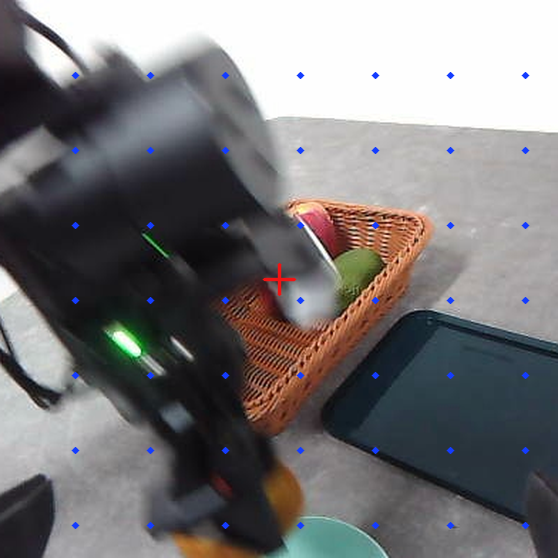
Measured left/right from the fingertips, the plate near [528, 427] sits eighteen centimetres right.
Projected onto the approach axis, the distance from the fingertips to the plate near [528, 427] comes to thirty-two centimetres.
